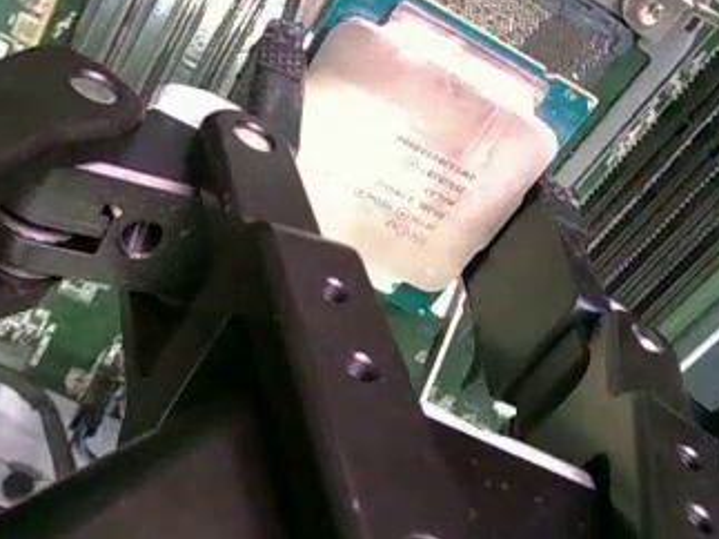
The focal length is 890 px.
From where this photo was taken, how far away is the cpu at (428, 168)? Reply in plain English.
Roughly 5.7 inches from the viewpoint.
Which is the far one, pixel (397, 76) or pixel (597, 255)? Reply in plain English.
Pixel (597, 255) lies farther out.
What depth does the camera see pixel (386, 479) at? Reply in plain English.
About 2.7 inches from the camera.
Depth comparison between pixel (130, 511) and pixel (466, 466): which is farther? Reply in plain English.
Looks like pixel (466, 466).
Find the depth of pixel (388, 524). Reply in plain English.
Close to 2.6 inches.
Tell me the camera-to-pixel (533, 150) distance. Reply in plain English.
Roughly 5.7 inches.
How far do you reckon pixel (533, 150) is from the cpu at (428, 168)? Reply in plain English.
approx 0.7 inches
